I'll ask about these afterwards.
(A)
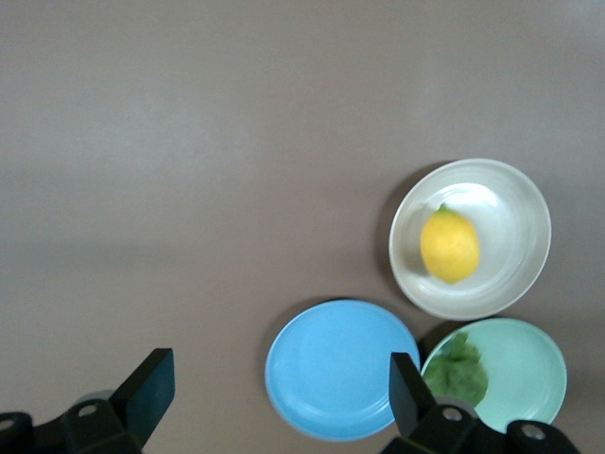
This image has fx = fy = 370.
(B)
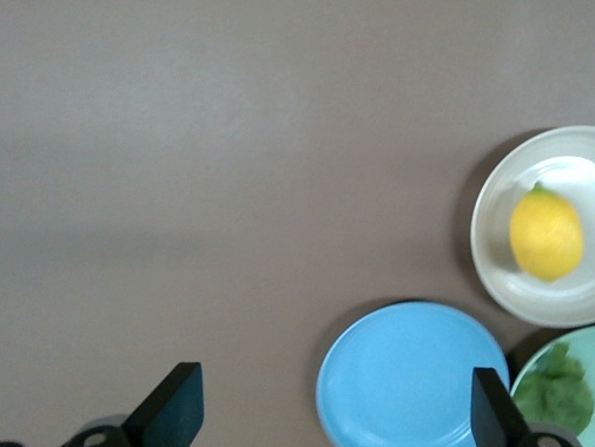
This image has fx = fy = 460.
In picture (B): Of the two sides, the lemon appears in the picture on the right.
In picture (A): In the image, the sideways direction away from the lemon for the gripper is left.
